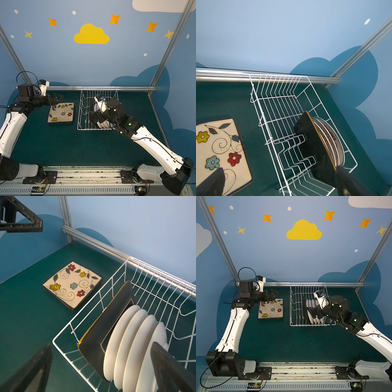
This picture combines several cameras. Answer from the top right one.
Q1. If I'm looking through this camera, how far away is the black-backed square plate near (310, 144) in centimeters?
A1. 36.5 cm.

Q2. Need the left-right offset of the black-backed square plate near (310, 144) wrt the fingertips. Use centimeters.
A2. 10.5 cm right.

